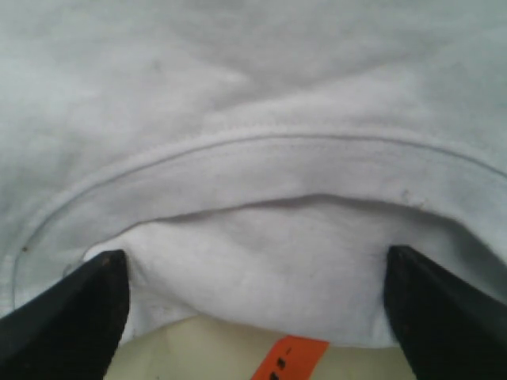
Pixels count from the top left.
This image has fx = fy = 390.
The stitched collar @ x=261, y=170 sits 0.035 m from the gripper's fingertips.
